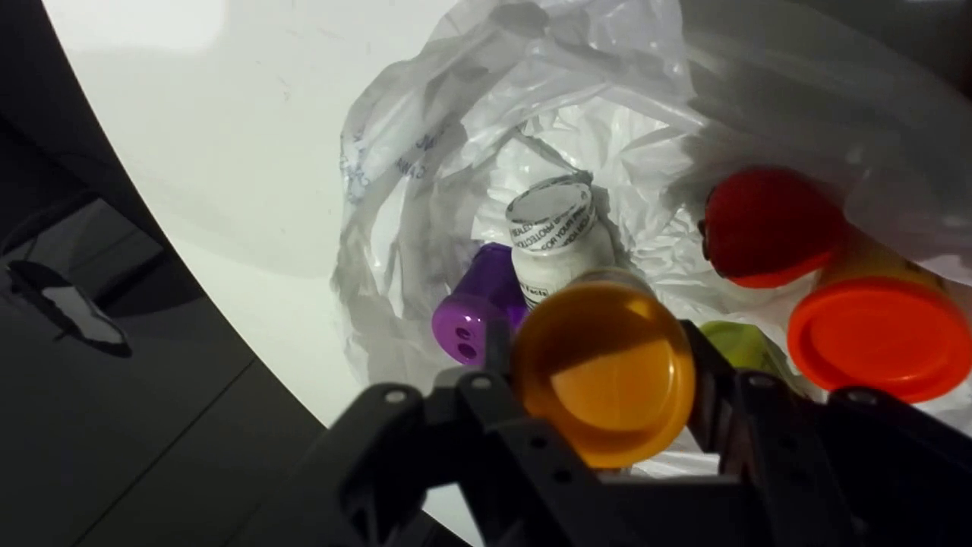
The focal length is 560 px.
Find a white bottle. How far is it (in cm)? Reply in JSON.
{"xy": [563, 251], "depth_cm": 23.7}
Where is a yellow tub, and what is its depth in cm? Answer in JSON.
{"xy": [607, 379], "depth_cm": 15.3}
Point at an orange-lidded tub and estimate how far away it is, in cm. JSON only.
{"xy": [880, 342], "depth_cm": 18.4}
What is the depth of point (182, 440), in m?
2.04
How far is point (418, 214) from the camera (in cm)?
24.4
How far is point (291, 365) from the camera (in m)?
0.56
